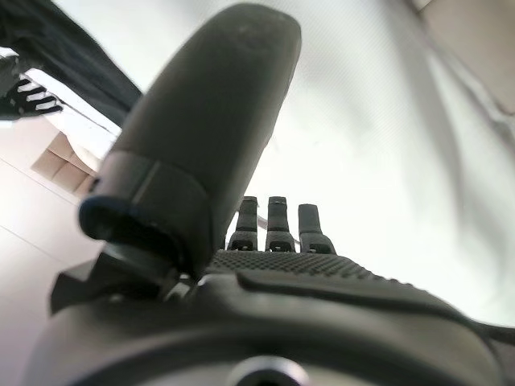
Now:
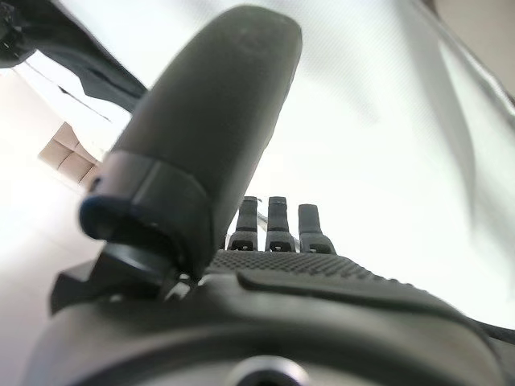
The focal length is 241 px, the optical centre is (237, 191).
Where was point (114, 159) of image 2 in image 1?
on the gripper
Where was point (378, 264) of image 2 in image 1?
[374, 265]
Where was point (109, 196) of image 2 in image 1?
on the gripper
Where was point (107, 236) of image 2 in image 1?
on the gripper
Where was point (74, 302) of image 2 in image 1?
on the gripper
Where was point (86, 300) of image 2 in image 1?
on the gripper
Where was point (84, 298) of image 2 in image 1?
on the gripper
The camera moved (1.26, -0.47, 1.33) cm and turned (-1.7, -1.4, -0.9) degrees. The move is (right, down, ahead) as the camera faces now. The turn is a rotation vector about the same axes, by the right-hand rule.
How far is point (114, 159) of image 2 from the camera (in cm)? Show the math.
Match in image 1: it moves with the camera, so can't triangulate
Estimated depth ~ 5.5 cm
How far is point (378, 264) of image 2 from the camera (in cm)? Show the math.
Match in image 1: (374, 265)
Lens distortion: small
With the camera's turn undone = (374, 265) rotated by (1.7, 1.4, 0.9) degrees = (380, 260)
Disparity in y = 260 - 264 = -4 px, too small to triangulate
Estimated depth ~ 61.5 cm
